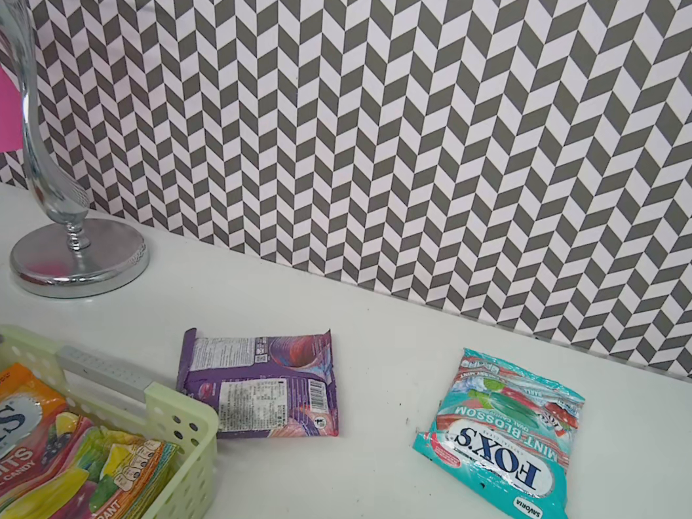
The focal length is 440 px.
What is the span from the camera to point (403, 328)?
0.56 meters

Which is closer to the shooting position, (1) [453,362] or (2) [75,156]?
(1) [453,362]

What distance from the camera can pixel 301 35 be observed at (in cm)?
51.1

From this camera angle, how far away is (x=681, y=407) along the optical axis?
0.50 metres

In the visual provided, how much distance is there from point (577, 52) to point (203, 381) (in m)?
0.47

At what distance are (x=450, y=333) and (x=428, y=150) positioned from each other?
0.21 m

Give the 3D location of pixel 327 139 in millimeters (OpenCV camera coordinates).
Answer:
(-21, -131, 552)

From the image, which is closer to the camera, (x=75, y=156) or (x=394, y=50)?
(x=394, y=50)

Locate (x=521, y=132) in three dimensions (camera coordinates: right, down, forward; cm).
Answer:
(19.1, -12.5, 50.0)

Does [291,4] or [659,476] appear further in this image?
[291,4]

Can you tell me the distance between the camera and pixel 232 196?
2.029 feet

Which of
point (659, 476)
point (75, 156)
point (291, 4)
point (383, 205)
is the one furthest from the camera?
point (75, 156)

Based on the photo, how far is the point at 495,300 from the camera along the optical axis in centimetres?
58.6

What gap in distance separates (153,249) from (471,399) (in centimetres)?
46.7

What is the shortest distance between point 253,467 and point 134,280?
1.029 ft

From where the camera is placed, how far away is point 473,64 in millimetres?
484

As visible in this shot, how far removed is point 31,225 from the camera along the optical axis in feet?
2.11

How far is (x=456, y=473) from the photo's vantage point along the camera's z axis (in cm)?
37.5

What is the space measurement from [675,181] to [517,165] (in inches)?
6.24

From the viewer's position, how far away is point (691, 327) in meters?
0.54

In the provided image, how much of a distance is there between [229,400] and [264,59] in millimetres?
360

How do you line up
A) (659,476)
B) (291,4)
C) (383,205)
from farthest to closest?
(383,205), (291,4), (659,476)

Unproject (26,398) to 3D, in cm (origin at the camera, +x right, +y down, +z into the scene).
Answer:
(-26.4, 10.8, 34.8)
